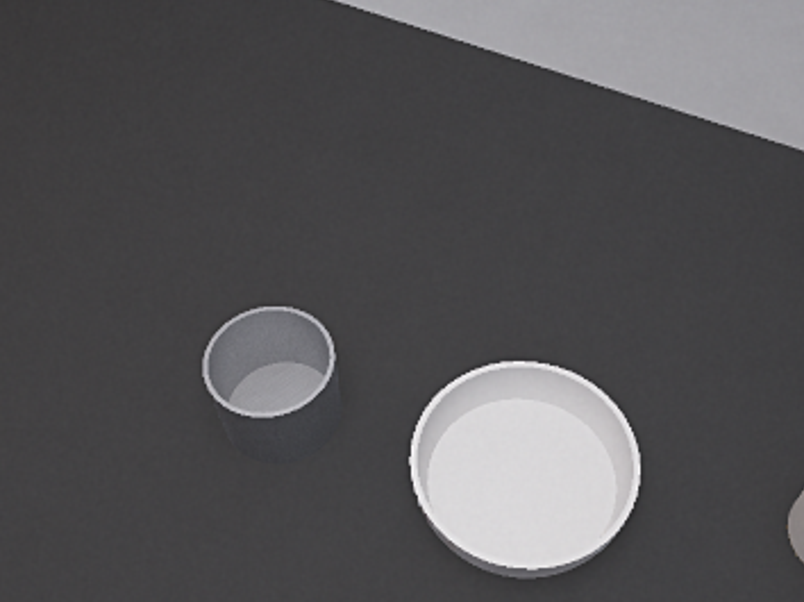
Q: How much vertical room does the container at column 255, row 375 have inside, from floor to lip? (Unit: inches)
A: 2.0
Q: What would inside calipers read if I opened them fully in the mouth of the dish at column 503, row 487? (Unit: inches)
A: 4.3
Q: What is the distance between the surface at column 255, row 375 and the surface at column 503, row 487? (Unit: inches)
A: 6.1
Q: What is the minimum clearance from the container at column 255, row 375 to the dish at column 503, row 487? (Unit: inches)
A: 1.9
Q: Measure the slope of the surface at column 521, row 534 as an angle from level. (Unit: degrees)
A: 0
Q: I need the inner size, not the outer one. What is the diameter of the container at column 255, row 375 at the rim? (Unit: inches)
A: 2.5
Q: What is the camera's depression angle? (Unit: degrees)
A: 54
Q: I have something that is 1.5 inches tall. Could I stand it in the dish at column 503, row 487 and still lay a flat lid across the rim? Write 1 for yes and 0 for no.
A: 0
